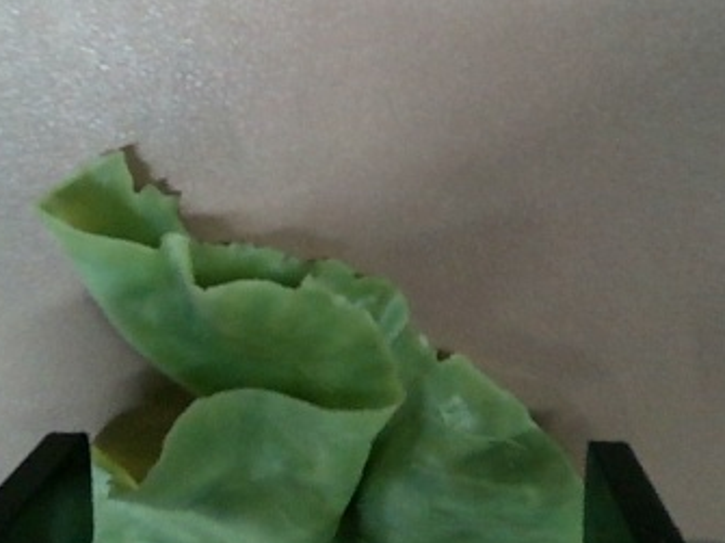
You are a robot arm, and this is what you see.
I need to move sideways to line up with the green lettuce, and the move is 0.002 m to the right.
